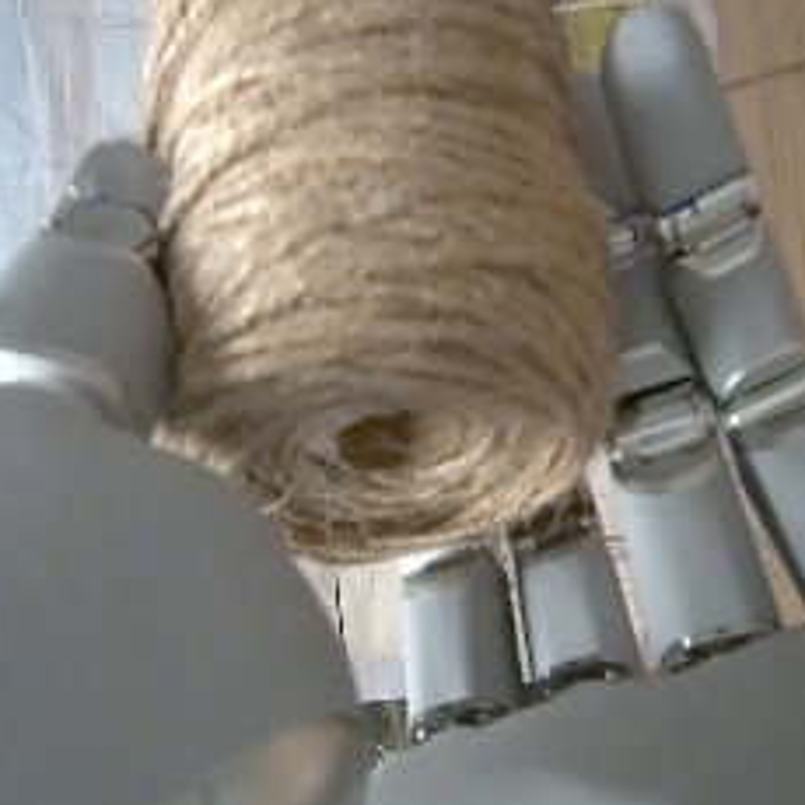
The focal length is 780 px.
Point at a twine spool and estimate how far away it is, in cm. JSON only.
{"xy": [386, 246], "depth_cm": 8.3}
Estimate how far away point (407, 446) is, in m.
0.098
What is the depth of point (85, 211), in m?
0.091
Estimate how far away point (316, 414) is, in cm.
8.8
